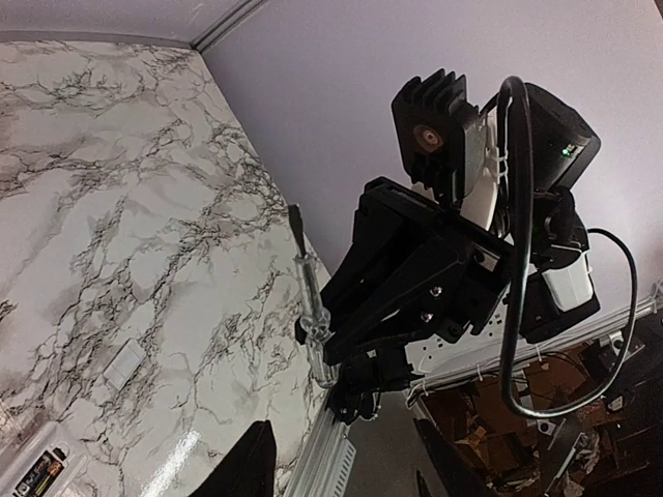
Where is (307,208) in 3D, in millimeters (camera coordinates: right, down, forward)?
(-68, -104, 766)

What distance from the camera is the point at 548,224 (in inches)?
9.14

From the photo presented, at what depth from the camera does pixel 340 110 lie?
0.67 meters

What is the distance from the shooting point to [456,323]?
0.19 metres

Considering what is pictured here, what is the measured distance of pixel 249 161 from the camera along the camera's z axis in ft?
2.16

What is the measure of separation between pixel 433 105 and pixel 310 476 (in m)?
0.52

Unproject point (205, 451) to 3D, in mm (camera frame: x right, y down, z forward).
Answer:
(-150, 222, 335)

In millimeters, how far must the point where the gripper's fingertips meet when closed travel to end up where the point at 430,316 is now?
103

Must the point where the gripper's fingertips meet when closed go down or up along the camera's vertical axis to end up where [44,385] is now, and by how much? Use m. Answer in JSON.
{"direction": "down", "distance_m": 0.061}

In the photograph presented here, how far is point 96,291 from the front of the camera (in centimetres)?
30.3

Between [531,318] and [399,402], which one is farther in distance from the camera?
[399,402]

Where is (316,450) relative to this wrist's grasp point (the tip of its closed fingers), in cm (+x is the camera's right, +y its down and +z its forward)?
(-3.5, 25.3, 39.8)

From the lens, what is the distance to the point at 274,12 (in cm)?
61.1

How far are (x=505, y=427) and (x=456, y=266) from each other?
282.8 centimetres

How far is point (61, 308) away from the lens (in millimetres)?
261

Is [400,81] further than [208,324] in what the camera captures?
Yes

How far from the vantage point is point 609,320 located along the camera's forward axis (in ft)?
2.20

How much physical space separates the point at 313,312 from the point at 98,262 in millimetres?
302

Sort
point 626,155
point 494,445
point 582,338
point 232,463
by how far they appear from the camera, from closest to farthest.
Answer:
1. point 232,463
2. point 626,155
3. point 582,338
4. point 494,445

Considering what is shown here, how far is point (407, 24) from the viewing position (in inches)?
22.24

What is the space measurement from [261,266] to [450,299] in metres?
0.43

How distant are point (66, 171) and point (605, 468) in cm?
429.5

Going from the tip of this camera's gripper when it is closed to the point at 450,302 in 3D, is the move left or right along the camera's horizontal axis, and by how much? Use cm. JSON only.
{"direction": "right", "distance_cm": 6.0}

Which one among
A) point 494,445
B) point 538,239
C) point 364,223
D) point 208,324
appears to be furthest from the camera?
point 494,445

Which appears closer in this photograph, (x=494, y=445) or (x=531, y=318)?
(x=531, y=318)

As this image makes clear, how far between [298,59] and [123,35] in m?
0.35

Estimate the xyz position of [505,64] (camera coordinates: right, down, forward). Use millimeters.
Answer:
(319, -365, 549)
